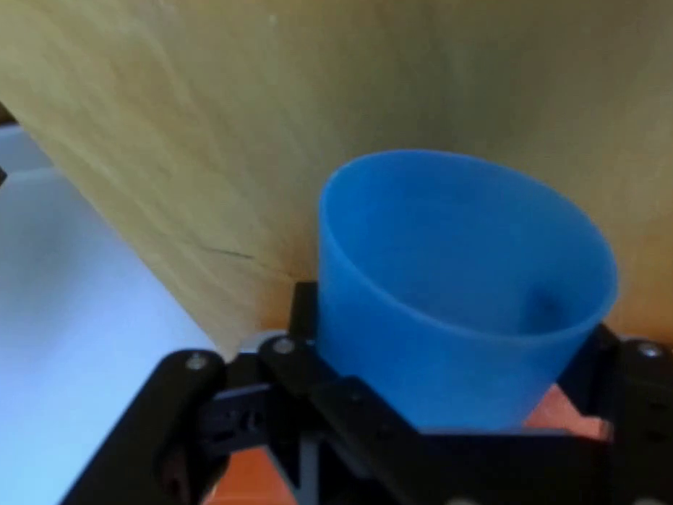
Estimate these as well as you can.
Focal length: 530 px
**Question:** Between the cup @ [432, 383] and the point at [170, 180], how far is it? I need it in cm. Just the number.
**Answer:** 12.6

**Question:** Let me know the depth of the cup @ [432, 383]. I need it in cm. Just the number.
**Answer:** 12.5

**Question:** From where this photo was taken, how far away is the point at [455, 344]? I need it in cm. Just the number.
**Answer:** 11.5

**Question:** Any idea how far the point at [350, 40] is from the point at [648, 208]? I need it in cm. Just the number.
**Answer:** 11.9

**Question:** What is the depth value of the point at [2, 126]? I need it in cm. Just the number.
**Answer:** 122.8

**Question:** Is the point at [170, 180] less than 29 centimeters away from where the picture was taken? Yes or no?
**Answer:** Yes

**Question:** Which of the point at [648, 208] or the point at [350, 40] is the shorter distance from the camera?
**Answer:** point at [350, 40]

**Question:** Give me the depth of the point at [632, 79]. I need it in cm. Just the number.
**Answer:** 14.9

